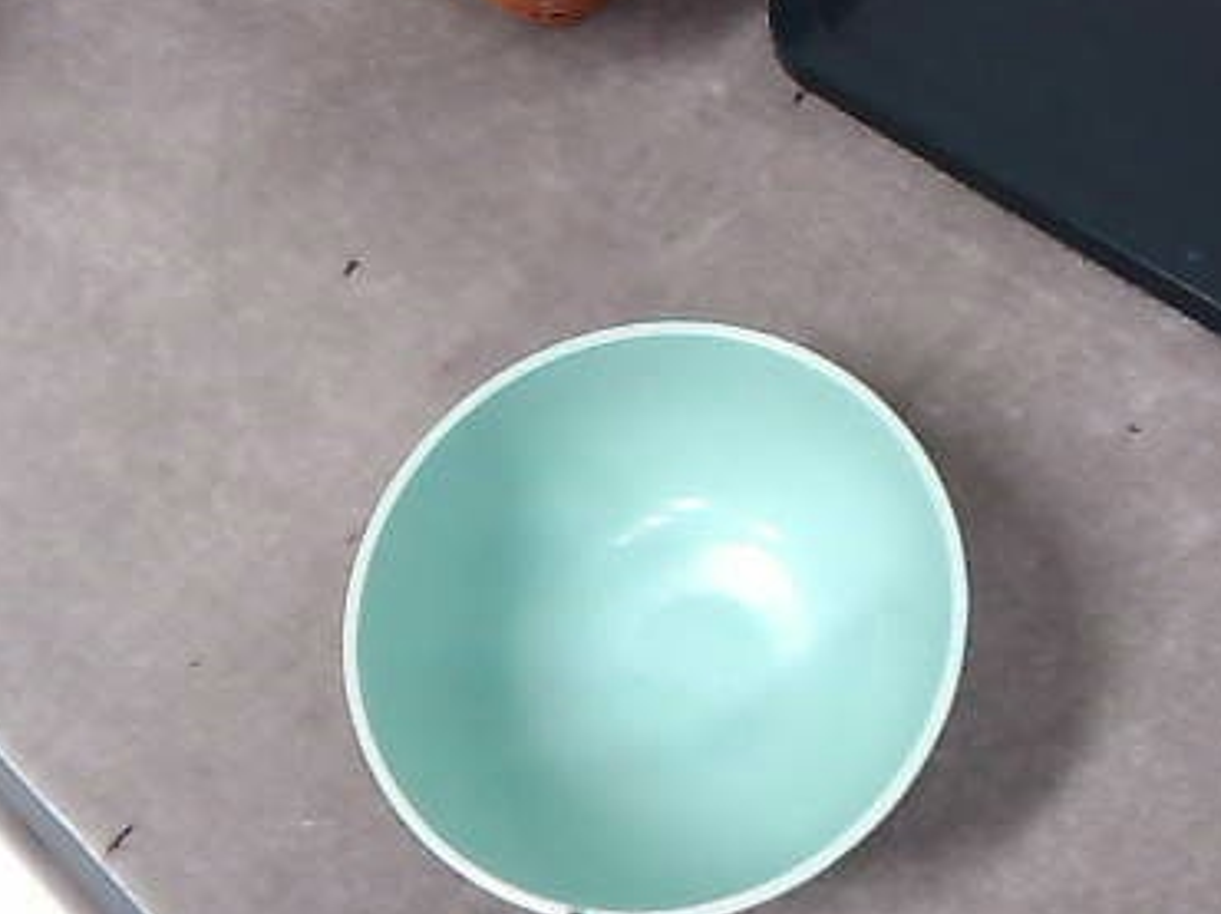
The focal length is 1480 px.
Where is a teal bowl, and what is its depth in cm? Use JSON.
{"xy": [658, 605], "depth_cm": 33.6}
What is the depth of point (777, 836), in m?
0.287
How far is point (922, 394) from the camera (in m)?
0.338
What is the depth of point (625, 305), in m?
0.367
